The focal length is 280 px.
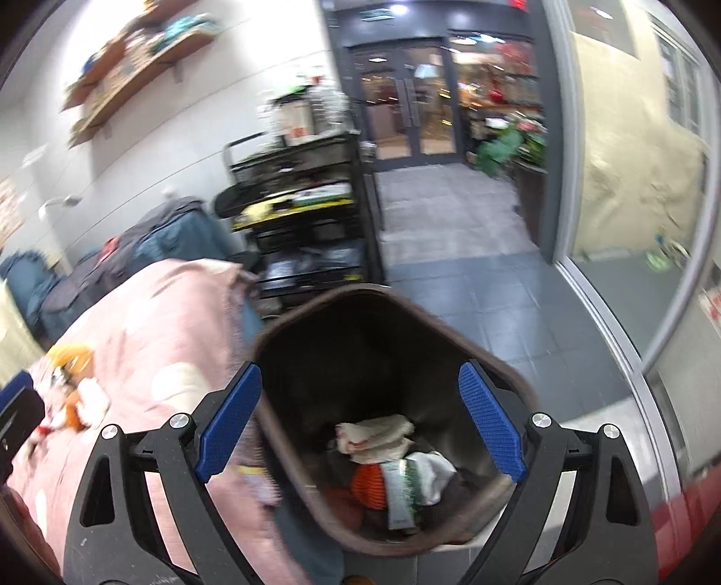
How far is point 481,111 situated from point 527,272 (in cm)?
307.5

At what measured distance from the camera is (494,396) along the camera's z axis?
0.084 m

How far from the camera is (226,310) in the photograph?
1.310ft

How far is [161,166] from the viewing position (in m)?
1.102

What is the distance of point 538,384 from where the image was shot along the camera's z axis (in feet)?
2.663

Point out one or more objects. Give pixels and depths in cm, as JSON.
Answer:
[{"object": "bin", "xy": [360, 342], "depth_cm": 40.7}, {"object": "white tissue", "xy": [374, 437], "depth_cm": 45.3}, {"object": "green-and-white wrapper", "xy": [405, 490], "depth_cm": 34.7}]

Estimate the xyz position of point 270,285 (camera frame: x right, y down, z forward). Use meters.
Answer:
(-0.274, -0.019, 0.798)

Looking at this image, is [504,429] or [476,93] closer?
[504,429]

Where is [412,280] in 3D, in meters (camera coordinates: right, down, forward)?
(0.274, -0.061, 1.483)

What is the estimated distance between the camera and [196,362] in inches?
10.38

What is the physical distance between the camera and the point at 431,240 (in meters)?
2.027

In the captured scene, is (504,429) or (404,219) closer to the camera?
(504,429)

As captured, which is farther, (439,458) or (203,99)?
(203,99)

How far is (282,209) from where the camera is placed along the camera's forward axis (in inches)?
24.56

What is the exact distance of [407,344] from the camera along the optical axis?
0.359 meters

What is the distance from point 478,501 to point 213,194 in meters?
1.510

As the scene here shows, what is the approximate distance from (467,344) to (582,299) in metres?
1.251

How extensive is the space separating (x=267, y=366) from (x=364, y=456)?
25.6 centimetres
